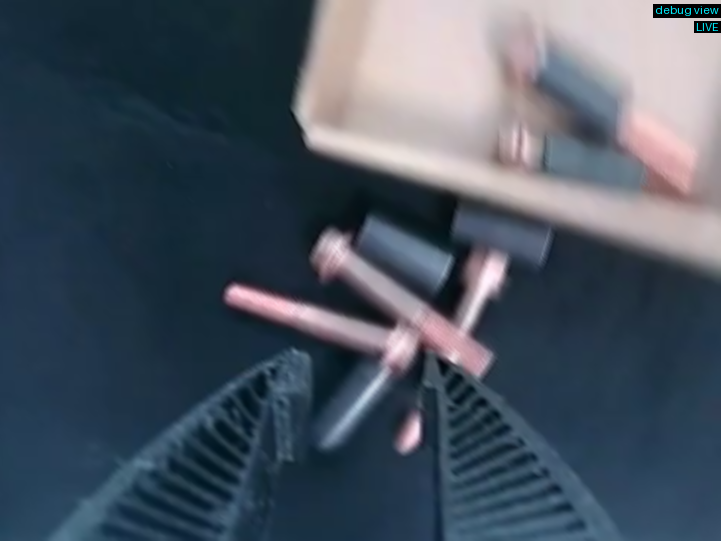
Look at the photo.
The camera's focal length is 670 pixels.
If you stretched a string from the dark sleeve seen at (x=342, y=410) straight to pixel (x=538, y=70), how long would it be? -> 0.145 metres
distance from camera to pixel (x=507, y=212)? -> 0.249 metres
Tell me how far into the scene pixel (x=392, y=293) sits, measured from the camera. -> 0.253 metres
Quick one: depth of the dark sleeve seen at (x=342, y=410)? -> 0.258 metres
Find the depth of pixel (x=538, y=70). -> 0.244 metres
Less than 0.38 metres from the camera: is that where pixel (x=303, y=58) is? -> yes
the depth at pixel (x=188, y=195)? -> 0.273 metres
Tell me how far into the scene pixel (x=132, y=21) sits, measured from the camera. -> 0.280 metres
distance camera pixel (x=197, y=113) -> 0.273 metres
